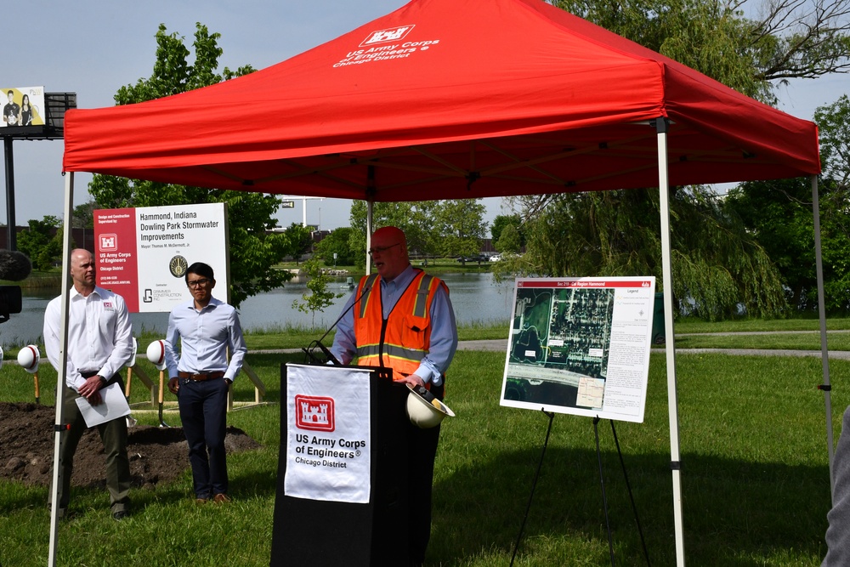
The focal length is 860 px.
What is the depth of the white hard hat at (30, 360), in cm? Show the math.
Edges: (31, 344), (31, 373)
True size ≈ 29.7 cm
Size in pixels = 373 - 344 = 29 px
Distance from the camera = focal length * true size / size in pixels = 860 * 29.7 / 29 = 880.8 cm
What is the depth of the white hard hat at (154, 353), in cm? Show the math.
Edges: (158, 339), (160, 370)
True size ≈ 33.0 cm
Size in pixels = sqrt((160 - 158)^2 + (370 - 339)^2) = 31 px
Distance from the camera = focal length * true size / size in pixels = 860 * 33.0 / 31 = 915.5 cm
